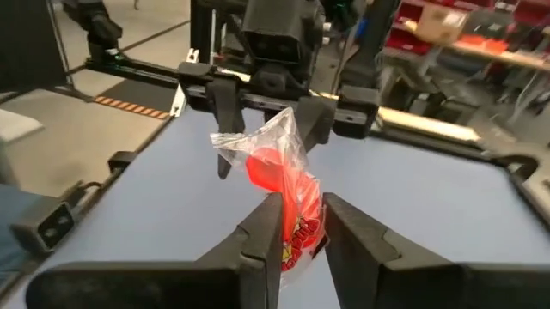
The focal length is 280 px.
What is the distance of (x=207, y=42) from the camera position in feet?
1.94

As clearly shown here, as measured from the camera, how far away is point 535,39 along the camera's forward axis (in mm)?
3005

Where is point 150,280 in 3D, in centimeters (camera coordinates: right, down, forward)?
(-1.6, 1.6, 3.5)

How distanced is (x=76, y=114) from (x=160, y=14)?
9.222 feet

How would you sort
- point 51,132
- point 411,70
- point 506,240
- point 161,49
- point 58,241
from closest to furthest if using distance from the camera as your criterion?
point 58,241, point 506,240, point 51,132, point 411,70, point 161,49

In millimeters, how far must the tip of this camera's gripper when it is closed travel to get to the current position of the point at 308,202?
16

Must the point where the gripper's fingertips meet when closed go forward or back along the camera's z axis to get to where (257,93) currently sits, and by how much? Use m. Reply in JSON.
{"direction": "forward", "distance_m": 0.146}

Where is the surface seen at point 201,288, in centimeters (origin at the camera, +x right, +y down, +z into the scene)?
(-1.0, 1.7, 3.5)

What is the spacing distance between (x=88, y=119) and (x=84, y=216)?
1769 mm

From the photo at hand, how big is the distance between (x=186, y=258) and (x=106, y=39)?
1.790 feet

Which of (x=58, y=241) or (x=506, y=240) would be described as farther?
(x=506, y=240)

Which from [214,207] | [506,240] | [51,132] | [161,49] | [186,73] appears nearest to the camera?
[186,73]

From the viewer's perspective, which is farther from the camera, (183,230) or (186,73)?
(183,230)

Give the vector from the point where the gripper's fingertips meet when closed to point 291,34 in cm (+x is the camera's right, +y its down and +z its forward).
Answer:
(0.0, -10.7, 9.3)

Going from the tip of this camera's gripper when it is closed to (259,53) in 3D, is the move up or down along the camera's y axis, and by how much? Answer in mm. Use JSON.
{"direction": "up", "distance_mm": 105}

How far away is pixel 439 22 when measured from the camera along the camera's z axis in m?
2.38

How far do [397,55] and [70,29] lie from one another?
11.963 ft

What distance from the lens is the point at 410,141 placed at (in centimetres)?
64.0

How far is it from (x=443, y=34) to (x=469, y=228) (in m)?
2.55

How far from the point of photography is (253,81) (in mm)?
247

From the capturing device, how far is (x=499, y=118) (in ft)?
10.39

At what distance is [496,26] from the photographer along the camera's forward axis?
2748 millimetres

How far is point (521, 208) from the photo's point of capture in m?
0.53

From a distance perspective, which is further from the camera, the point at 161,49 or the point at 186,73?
the point at 161,49

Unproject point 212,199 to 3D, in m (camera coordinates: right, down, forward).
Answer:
(-0.095, 0.064, 0.409)

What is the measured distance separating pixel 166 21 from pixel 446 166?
13.659 ft

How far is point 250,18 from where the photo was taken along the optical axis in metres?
0.21
